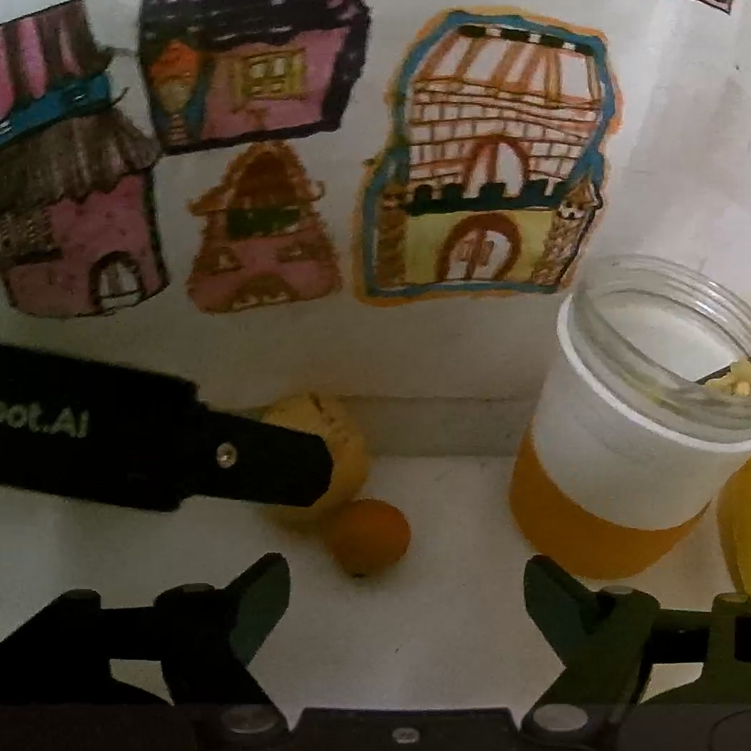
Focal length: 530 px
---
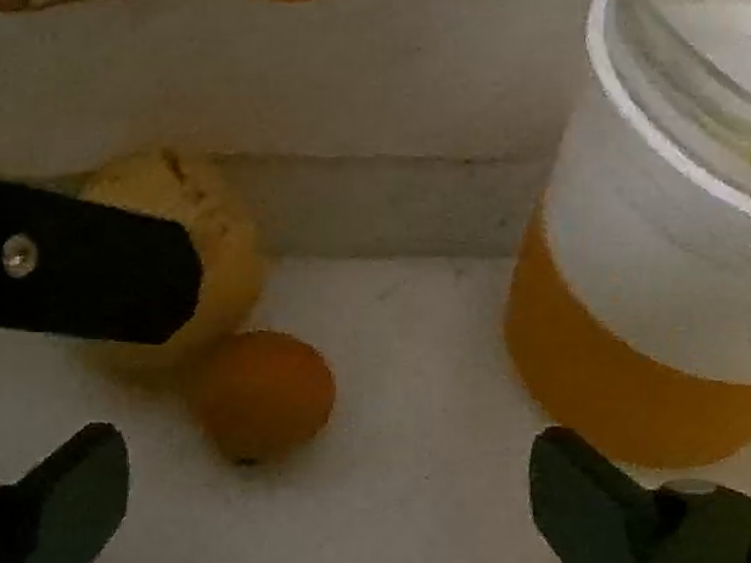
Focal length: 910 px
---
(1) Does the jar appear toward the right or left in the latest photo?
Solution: right
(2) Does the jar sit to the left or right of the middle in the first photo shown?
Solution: right
